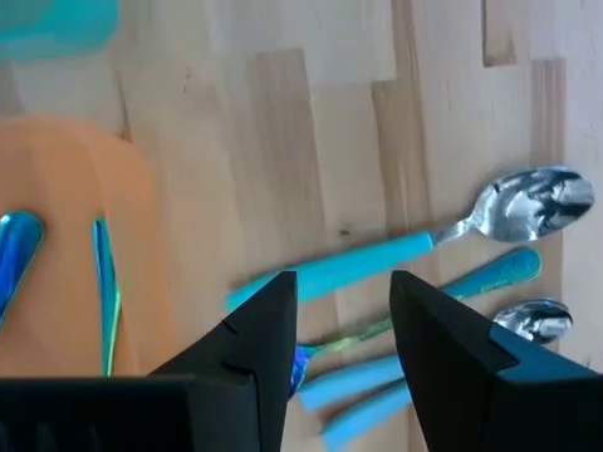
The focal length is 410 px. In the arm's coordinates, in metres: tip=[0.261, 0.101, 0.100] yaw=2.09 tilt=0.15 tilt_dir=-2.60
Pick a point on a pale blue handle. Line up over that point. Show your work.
Pale blue handle: at (329, 274)
Going straight down, the gripper lands at: (337, 218)
Offset right in the image: about -0.005 m
Offset up in the image: about -0.028 m
Image right, in the arm's axes = (cos(yaw), sin(yaw)) = (cos(2.09), sin(2.09)) = (-0.496, 0.868)
Image up, in the arm's axes = (-sin(yaw), cos(yaw)) = (-0.868, -0.496)
Move = offset right * image right + offset up * image up = -0.005 * (-0.496, 0.868) + (-0.028) * (-0.868, -0.496) = (0.027, 0.010) m
Target = tip + move = (0.261, 0.101) + (0.027, 0.010) = (0.288, 0.111) m
Length of the move = sqrt(0.027^2 + 0.010^2) = 0.029 m
Lined up before the move (within 0.02 m)? 0.029 >= 0.02, so no
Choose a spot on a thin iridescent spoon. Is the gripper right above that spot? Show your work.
Thin iridescent spoon: at (106, 269)
Going straight down, the gripper lands at: (337, 218)
Offset right in the image: about -0.118 m
Offset up in the image: about -0.025 m
Image right, in the arm's axes = (cos(yaw), sin(yaw)) = (cos(2.09), sin(2.09)) = (-0.496, 0.868)
Image up, in the arm's axes = (-sin(yaw), cos(yaw)) = (-0.868, -0.496)
Move = offset right * image right + offset up * image up = -0.118 * (-0.496, 0.868) + (-0.025) * (-0.868, -0.496) = (0.080, -0.090) m
Target = tip + move = (0.261, 0.101) + (0.080, -0.090) = (0.341, 0.011) m
Length of the move = sqrt(0.080^2 + (-0.090)^2) = 0.120 m
Lined up (within 0.02 m)? 0.120 >= 0.02, so no
